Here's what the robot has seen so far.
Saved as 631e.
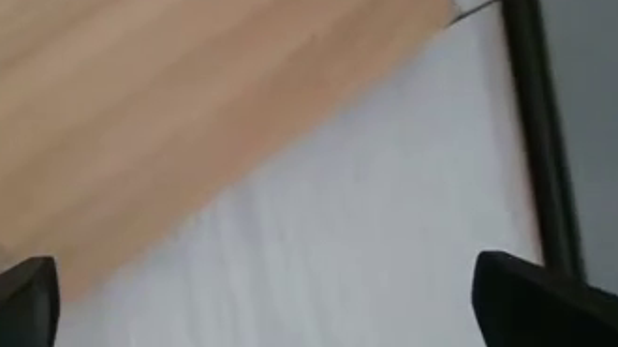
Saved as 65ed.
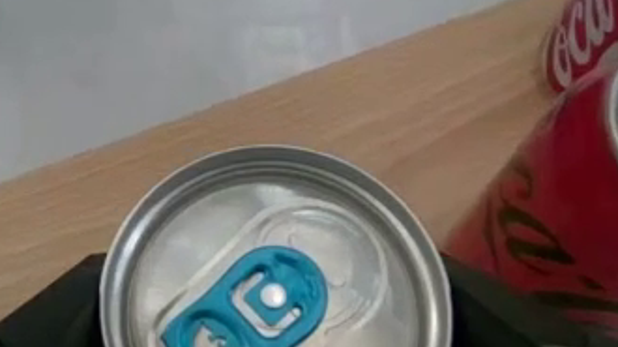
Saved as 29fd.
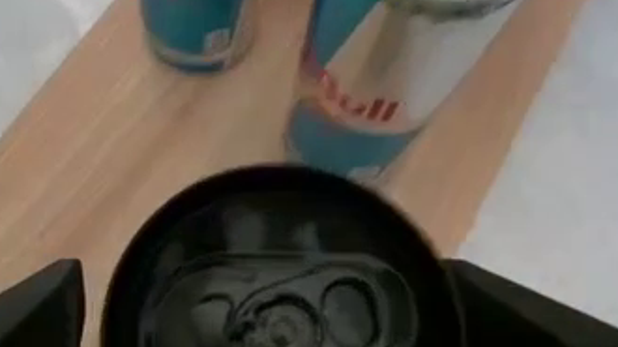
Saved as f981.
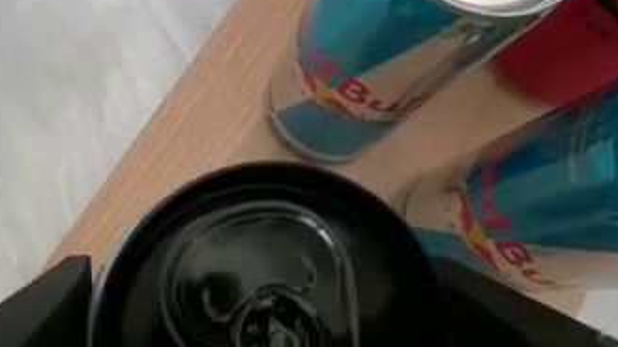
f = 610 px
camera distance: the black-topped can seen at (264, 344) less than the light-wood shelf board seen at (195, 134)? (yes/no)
Yes

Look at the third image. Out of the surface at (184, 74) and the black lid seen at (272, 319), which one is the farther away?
The surface at (184, 74)

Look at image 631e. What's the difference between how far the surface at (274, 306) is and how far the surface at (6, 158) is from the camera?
9.6 cm

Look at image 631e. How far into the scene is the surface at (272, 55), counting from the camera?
38.6 cm

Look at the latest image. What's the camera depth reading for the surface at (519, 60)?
27.5 cm

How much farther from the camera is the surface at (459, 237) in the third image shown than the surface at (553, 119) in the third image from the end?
10.6 cm

